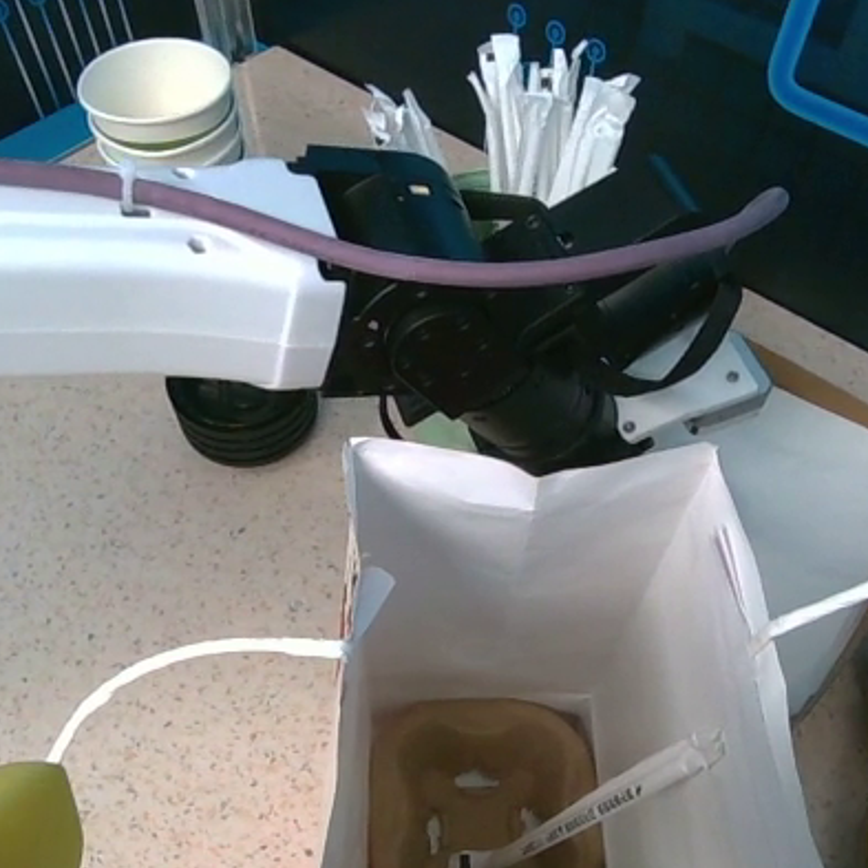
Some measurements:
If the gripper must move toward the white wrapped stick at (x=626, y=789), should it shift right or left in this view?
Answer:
Right.
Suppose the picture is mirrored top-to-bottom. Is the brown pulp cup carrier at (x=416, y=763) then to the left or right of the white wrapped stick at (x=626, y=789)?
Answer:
Left.
